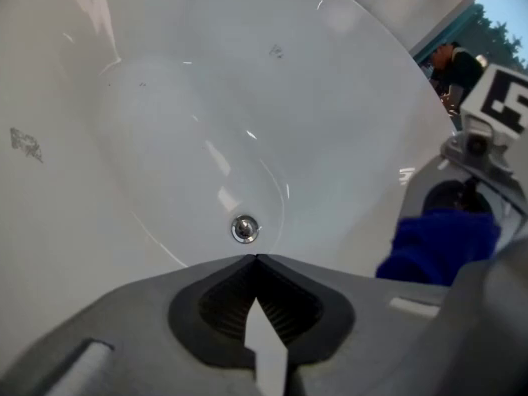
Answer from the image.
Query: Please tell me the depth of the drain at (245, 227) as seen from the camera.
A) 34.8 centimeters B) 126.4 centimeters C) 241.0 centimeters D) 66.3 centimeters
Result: A
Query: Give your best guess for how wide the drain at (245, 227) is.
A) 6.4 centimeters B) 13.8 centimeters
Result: A
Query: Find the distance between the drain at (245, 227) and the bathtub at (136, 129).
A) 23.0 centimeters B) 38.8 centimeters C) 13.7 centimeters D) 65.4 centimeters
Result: B
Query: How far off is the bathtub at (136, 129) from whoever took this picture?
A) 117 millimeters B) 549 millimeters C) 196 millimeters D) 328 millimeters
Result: D
